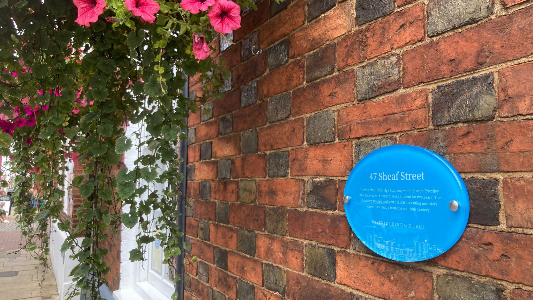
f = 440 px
[request] Estimate the distance that separates the red brick seen at (385, 115) and the dark glazed brick seen at (464, 100).
[reply] 15.0 centimetres
